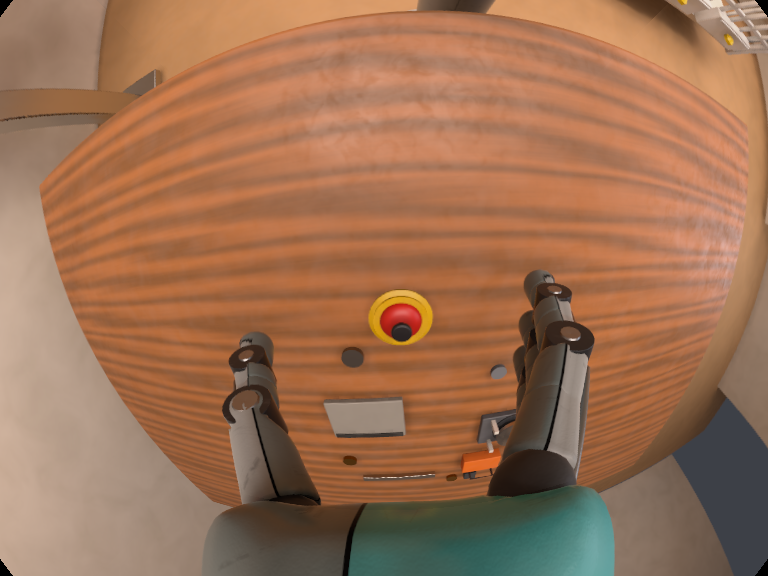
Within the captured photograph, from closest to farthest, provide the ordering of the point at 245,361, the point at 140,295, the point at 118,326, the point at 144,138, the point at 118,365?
the point at 245,361, the point at 144,138, the point at 140,295, the point at 118,326, the point at 118,365

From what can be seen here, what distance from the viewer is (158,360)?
0.529 m

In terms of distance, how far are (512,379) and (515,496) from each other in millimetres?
564

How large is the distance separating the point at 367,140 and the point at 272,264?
23.6cm

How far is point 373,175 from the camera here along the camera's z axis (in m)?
0.367

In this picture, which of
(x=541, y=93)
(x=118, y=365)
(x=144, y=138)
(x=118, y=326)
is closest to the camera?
(x=541, y=93)

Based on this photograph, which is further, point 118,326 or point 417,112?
point 118,326

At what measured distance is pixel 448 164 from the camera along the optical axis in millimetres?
357

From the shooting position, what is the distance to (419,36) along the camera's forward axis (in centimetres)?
27.9

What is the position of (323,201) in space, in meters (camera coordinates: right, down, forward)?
(-0.086, -0.123, 0.382)

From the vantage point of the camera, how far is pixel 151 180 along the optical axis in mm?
358

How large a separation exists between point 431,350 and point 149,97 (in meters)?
0.693

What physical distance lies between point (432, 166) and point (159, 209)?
0.469 metres

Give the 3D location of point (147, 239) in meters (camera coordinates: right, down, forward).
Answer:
(-0.452, -0.093, 0.404)

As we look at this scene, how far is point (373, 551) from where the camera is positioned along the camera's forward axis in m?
0.022

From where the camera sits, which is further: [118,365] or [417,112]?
[118,365]

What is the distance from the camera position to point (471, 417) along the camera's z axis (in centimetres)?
56.2

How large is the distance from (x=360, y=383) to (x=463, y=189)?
0.387 metres

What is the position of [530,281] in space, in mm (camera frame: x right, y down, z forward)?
(58, -3, 102)

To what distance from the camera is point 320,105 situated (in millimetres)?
325

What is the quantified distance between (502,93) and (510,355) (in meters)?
0.446

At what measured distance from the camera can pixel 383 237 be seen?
0.403m

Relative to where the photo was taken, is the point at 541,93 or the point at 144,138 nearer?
the point at 541,93
